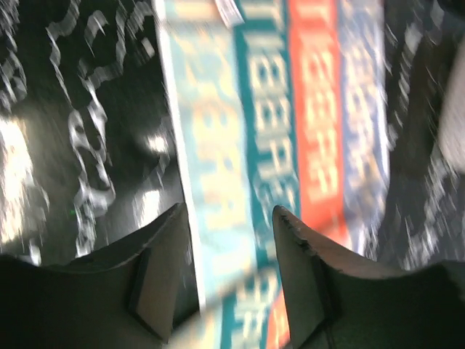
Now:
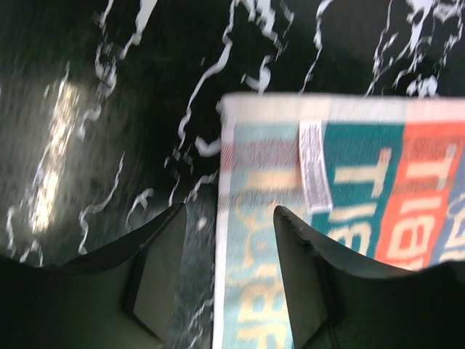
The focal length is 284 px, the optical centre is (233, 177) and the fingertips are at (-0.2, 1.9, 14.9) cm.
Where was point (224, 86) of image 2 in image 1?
out of view
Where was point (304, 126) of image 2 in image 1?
out of view
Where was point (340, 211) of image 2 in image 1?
[252, 36]
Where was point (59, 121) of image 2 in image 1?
out of view
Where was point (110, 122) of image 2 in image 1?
out of view
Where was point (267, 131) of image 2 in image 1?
out of view
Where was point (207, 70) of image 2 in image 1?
out of view
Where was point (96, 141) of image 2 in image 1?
out of view
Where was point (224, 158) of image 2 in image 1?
out of view
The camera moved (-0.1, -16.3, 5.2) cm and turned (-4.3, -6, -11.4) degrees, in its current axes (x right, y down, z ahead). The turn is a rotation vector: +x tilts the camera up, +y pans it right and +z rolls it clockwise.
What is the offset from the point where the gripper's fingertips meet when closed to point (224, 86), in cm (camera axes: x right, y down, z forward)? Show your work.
In image 1: out of view, so can't triangulate
Depth by eye ≈ 15.3 cm
Right of the camera = (x - centre x) * depth / focal length = (224 - 233) * 15.3 / 284 = -0.5 cm
Down from the camera = (y - centre y) * depth / focal length = (86 - 177) * 15.3 / 284 = -4.9 cm
From the fingertips = (right, down, depth) - fingertips = (-0.5, -4.9, 15.3) - (-0.2, 1.9, 14.9) = (-0.3, -6.8, 0.4) cm
If I closed now, would that point be between the fingertips? no
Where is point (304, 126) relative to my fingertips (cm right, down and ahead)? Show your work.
In image 1: out of view, so can't triangulate
Depth by eye ≈ 17.3 cm
Right of the camera = (x - centre x) * depth / focal length = (304 - 233) * 17.3 / 284 = 4.3 cm
Down from the camera = (y - centre y) * depth / focal length = (126 - 177) * 17.3 / 284 = -3.1 cm
From the fingertips = (right, down, depth) - fingertips = (4.3, -3.1, 17.3) - (-0.2, 1.9, 14.9) = (4.5, -5.0, 2.4) cm
If I closed now, would that point be between the fingertips? no
